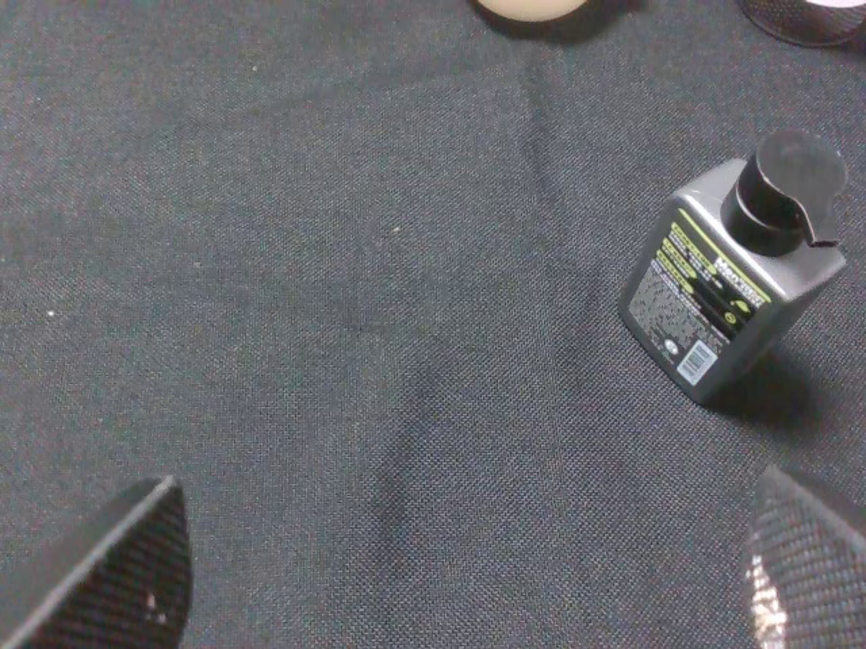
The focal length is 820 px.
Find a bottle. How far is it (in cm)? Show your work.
Location: (740, 253)
Edge pixels: (677, 189), (802, 313)
Size in pixels = √((802 - 677)² + (313 - 189)²) = 176 px
Actual size ≈ 6.7 cm
Depth = focal length · actual size / size in pixels = 820 · 6.7 / 176 = 31.2 cm
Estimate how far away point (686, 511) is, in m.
0.361
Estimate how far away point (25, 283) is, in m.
0.400
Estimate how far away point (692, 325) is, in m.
0.352
